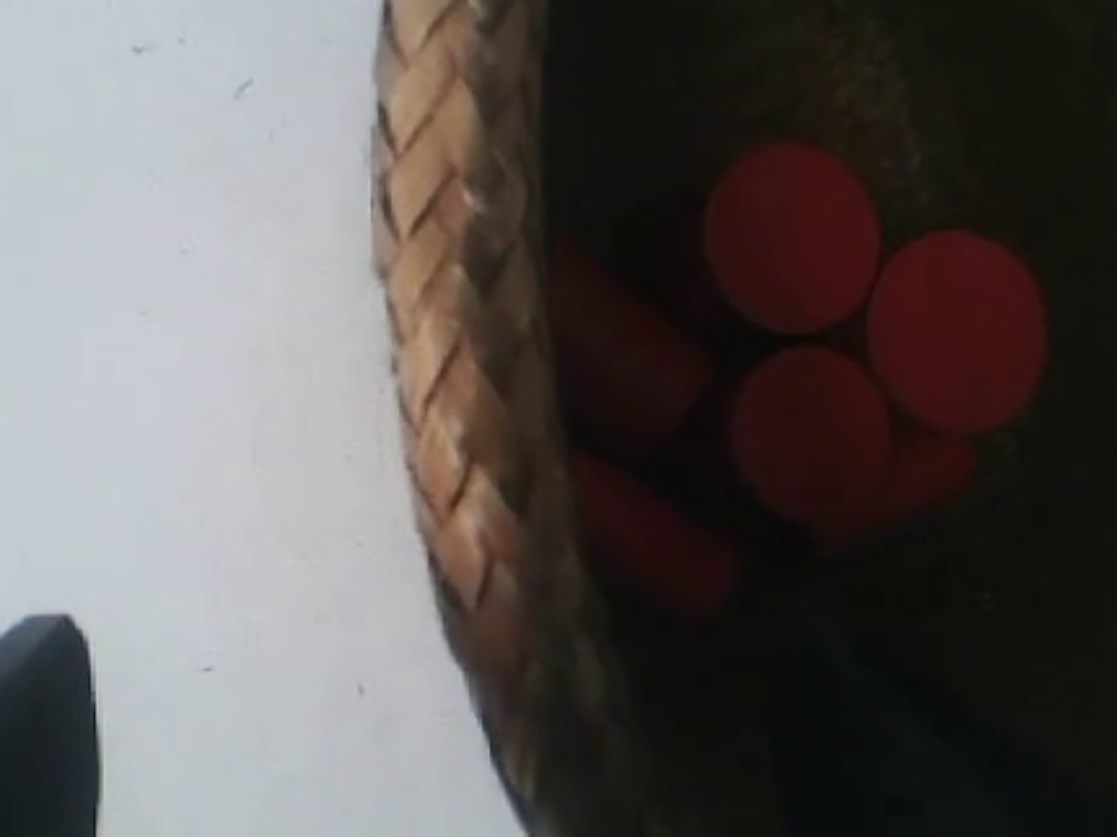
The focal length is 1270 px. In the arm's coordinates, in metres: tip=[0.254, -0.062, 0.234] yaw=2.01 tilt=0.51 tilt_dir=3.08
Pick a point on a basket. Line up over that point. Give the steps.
Basket: at (993, 1)
Where the gripper would land: (441, 705)
Error right in the picture ≈ 0.203 m
Error up in the picture ≈ 0.149 m
Picture right, in the arm's axes = (cos(yaw), sin(yaw)) = (cos(2.01), sin(2.01)) = (-0.425, 0.905)
Picture up, in the arm's axes = (-sin(yaw), cos(yaw)) = (-0.905, -0.425)
Move = error right · picture right + error up · picture up = 0.203 · (-0.425, 0.905) + 0.149 · (-0.905, -0.425) = (-0.221, 0.120) m
New position = tip + move = (0.254, -0.062) + (-0.221, 0.120) = (0.033, 0.058) m
Distance to move = √((-0.221)² + 0.120²) = 0.251 m
Lined up before moving (within 0.02 m)? 0.251 ≥ 0.02, so no
